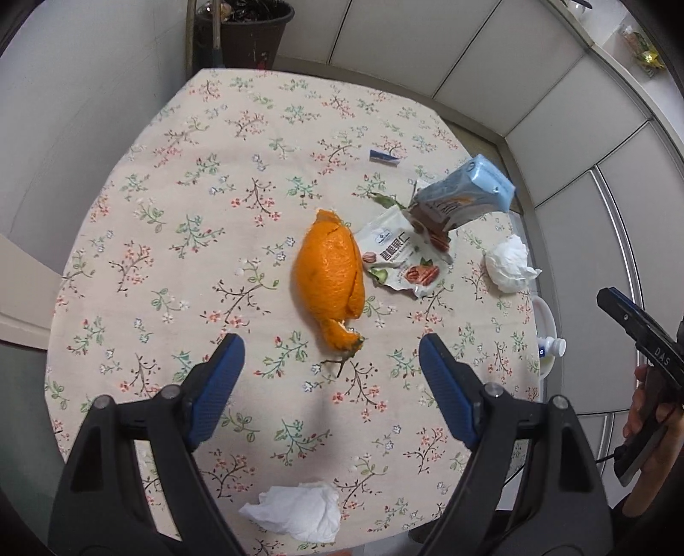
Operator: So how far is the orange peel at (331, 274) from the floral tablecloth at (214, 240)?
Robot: roughly 4.7 inches
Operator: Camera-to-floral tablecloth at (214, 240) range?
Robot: roughly 9.2 inches
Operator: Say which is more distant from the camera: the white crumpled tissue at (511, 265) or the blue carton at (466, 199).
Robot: the white crumpled tissue
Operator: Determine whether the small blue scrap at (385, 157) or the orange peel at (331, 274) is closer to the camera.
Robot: the orange peel
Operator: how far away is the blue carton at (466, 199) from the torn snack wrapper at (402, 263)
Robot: roughly 3.6 inches
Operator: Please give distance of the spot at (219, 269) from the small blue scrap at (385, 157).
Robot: roughly 9.6 inches
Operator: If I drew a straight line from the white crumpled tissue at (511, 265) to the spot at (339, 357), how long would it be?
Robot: roughly 9.3 inches
